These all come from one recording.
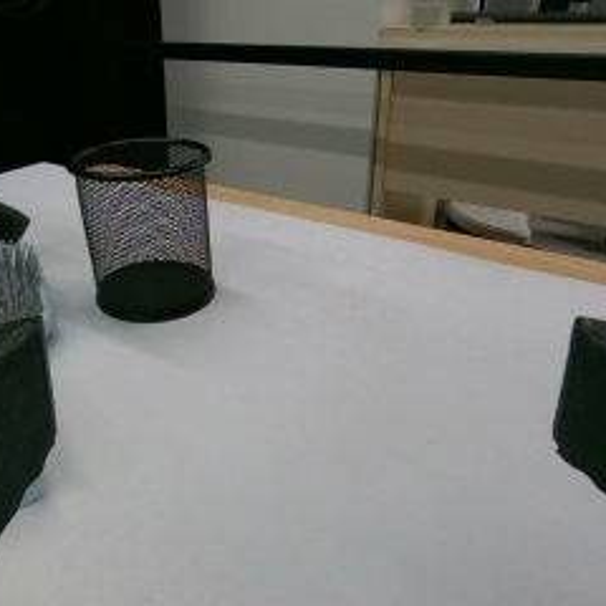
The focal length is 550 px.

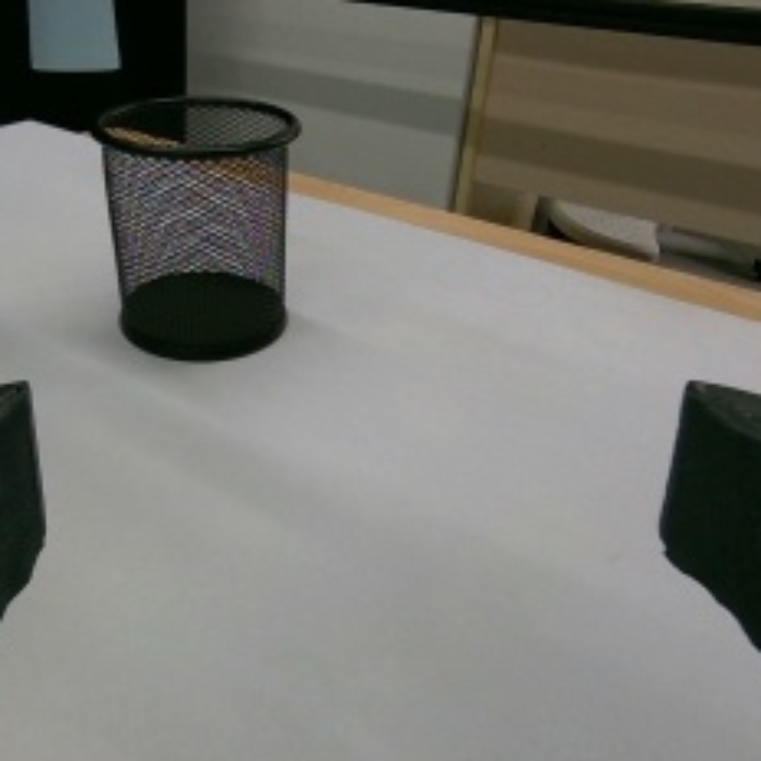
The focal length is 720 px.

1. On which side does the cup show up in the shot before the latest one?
Left
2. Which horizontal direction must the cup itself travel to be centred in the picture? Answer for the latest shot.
Right
